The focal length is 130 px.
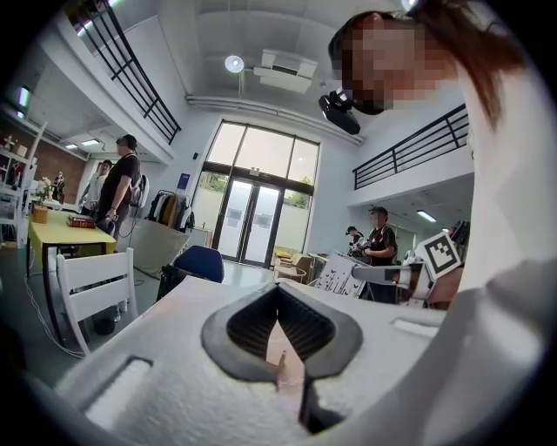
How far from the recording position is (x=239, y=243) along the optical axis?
368.1cm

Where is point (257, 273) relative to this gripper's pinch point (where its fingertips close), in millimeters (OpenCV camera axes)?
(-563, 1338, 3171)

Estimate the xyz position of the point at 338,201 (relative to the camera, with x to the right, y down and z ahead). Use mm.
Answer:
(1916, -581, 3930)

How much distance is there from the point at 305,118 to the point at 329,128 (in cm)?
87.2

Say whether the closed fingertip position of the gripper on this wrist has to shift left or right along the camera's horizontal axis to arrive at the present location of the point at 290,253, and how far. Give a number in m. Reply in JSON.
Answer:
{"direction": "right", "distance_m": 0.347}

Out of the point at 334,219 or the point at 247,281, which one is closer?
the point at 247,281

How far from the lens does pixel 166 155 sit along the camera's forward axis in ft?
9.399

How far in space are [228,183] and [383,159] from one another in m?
4.456

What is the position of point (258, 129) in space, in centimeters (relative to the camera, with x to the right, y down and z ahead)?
(-67.3, -313.7, 400.7)

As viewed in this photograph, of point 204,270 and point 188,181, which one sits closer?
point 204,270

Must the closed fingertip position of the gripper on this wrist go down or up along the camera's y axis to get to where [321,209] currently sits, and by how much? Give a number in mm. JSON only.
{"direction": "up", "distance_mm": 368}

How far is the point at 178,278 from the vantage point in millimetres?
834

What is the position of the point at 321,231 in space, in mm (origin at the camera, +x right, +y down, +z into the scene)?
(1273, 333, 3764)

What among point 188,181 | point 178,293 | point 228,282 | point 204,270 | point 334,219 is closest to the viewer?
point 178,293

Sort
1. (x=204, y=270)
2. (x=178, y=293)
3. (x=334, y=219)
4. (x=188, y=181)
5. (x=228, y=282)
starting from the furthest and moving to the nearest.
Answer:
(x=334, y=219) > (x=188, y=181) > (x=228, y=282) > (x=204, y=270) > (x=178, y=293)

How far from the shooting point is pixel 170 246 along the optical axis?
6.643 ft

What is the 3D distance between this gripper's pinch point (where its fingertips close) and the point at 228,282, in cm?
270.0

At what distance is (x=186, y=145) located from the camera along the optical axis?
3.231m

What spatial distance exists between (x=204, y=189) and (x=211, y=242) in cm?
158.7

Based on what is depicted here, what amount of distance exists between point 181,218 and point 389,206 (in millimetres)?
6118

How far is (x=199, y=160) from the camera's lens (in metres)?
3.284

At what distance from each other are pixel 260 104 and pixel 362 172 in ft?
12.728

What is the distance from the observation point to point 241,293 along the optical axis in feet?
1.985

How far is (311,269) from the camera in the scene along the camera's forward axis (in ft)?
9.672

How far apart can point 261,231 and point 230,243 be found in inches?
38.54

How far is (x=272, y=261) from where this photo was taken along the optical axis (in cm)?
377.3

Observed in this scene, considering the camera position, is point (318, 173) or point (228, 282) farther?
point (318, 173)
